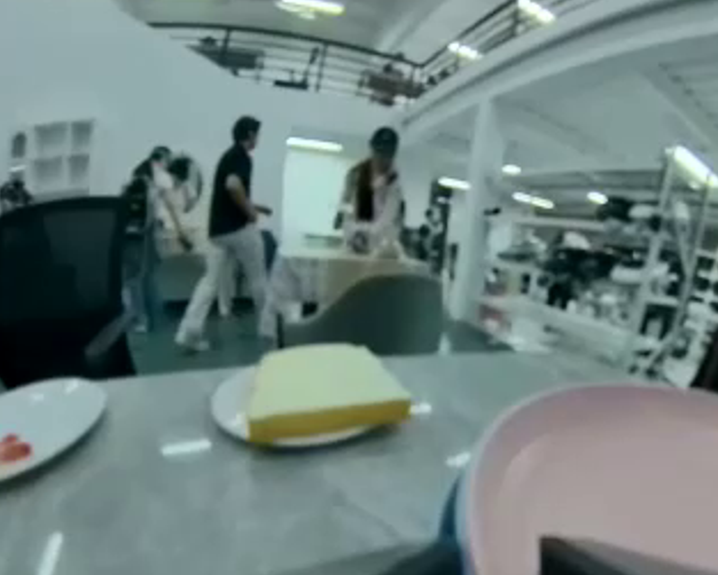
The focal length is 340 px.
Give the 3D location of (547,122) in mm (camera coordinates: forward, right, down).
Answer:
(3699, 2064, -2122)

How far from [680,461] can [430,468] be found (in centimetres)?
15.4

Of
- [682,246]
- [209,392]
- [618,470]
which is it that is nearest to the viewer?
[618,470]

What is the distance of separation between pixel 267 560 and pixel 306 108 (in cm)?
562.3

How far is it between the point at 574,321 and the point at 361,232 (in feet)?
6.060

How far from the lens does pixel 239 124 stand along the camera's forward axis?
255.5 cm

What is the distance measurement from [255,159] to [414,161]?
331.7 cm

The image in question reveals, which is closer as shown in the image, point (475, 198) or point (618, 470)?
point (618, 470)

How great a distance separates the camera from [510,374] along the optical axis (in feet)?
1.150

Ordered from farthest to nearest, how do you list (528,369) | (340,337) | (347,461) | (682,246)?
(682,246) > (340,337) > (528,369) > (347,461)

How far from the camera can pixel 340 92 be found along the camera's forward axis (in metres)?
5.505

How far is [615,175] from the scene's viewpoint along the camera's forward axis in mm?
1974

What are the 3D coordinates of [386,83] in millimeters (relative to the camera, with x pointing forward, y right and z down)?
(5417, 244, -3219)

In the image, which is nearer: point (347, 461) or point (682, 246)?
point (347, 461)

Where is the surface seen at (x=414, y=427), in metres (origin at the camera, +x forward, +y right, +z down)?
(0.248, 0.037, 0.105)

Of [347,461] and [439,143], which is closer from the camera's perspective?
[347,461]

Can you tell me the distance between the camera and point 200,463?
21.2 cm

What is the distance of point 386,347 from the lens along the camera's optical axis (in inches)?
34.77

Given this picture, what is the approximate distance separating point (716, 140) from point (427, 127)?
3397 millimetres

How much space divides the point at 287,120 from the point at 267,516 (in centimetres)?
421.6

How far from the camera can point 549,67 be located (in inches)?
91.79

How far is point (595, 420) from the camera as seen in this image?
0.141 metres

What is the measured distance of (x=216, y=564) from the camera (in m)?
0.135
